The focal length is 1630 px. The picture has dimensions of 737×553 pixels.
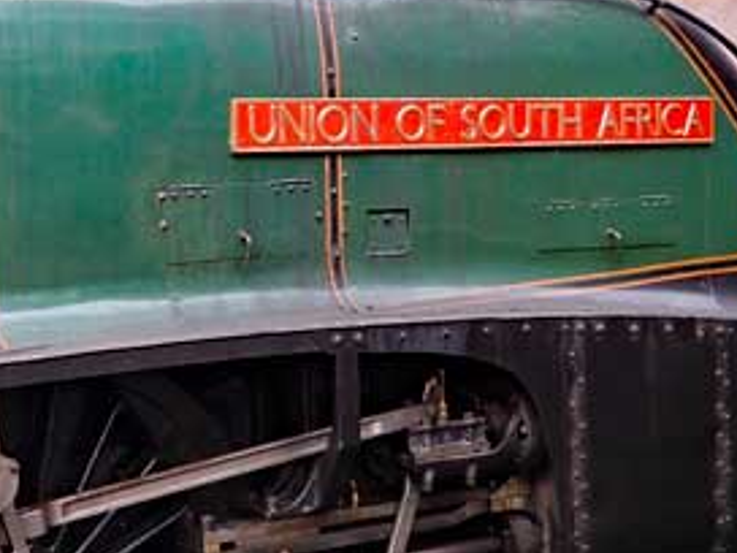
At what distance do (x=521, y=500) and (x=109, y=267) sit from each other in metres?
1.34

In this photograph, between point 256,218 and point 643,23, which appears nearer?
point 256,218

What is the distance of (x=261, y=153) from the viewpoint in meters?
4.11

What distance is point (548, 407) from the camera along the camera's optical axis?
4.31 m

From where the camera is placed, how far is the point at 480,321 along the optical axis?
419 cm

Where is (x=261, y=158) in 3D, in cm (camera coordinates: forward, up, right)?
(412, 30, -27)

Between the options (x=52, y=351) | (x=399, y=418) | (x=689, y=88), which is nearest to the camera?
(x=52, y=351)

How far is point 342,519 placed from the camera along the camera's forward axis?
4168mm

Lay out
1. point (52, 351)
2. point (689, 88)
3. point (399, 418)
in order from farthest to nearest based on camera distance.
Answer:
point (689, 88) > point (399, 418) > point (52, 351)

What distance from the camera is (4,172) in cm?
367

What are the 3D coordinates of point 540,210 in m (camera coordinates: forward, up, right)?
(4.62, 0.18, 0.48)

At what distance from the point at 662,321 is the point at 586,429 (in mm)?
403

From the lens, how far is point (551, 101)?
182 inches

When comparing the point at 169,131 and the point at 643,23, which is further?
the point at 643,23

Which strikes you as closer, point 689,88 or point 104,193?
point 104,193

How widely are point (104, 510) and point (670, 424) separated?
1664 mm

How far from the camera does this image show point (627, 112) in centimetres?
478

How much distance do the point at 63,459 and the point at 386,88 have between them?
4.30ft

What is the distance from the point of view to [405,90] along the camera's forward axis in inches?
171

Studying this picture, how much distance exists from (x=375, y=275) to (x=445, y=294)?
205mm

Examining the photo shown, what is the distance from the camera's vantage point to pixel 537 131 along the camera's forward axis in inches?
181

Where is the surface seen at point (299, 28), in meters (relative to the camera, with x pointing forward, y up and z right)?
(4.18, 0.63, -0.18)

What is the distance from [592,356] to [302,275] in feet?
2.68
